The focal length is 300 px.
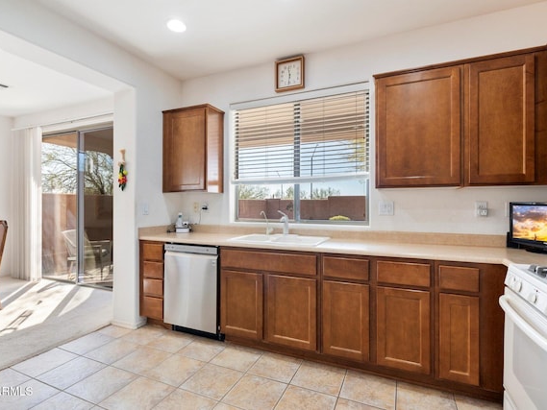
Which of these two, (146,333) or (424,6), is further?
(146,333)

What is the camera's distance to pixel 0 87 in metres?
3.64

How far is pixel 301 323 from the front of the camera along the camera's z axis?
2328 millimetres

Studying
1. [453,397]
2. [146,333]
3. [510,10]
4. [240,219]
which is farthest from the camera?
[240,219]

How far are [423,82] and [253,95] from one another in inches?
66.9

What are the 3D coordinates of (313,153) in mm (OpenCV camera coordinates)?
(414, -532, 3041)

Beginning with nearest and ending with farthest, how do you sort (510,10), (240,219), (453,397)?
(453,397)
(510,10)
(240,219)

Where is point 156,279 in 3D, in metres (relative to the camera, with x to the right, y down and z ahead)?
(-1.17, 0.75, 2.96)

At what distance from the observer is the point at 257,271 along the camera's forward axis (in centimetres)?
248

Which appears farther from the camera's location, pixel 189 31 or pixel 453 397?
pixel 189 31

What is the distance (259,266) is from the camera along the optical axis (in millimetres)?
2472

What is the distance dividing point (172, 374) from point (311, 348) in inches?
41.3

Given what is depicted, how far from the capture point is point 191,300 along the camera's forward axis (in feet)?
9.00

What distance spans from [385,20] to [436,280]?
2074 millimetres

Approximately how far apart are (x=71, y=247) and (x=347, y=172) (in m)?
4.19

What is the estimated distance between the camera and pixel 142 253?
3.03m

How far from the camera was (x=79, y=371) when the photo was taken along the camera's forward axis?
219 centimetres

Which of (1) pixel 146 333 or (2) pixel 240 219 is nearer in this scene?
(1) pixel 146 333

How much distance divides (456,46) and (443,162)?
106cm

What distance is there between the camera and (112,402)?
1.84 m

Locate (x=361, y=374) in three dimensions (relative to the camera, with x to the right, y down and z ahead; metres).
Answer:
(0.65, 1.24, 2.17)

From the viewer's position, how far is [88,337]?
275cm

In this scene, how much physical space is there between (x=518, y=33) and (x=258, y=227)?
2710mm
